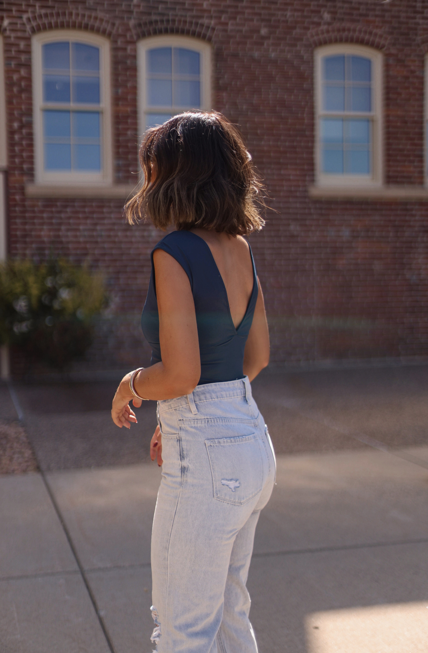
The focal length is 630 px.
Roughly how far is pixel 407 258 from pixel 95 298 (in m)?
4.94

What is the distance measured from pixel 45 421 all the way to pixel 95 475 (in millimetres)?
1778

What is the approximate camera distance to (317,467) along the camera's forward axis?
472cm

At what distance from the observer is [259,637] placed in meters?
2.58

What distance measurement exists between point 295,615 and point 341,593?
29 cm

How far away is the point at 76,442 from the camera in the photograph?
5.42 m

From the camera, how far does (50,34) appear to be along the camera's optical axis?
8.54 m

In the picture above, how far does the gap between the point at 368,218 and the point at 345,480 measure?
19.9 ft

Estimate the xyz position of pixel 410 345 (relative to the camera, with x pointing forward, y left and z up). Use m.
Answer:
(9.97, -3.09, -0.30)

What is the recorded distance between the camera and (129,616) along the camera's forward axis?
8.84 ft

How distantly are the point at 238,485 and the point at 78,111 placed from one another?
26.9 ft

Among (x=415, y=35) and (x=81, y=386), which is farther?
(x=415, y=35)

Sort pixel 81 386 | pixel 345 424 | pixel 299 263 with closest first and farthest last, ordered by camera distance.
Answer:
pixel 345 424 → pixel 81 386 → pixel 299 263

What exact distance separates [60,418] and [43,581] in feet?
11.1

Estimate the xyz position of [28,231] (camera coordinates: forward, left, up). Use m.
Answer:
(8.62, 2.53, 1.29)

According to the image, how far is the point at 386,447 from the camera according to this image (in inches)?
207

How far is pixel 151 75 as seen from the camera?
8.97 metres

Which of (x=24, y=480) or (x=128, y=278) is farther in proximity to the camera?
(x=128, y=278)

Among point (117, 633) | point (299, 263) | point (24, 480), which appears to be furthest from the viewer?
point (299, 263)

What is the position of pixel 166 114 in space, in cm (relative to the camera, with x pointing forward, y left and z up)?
(909, 68, 304)

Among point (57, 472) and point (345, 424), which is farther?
point (345, 424)

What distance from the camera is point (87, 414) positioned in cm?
645

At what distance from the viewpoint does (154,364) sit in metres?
1.72
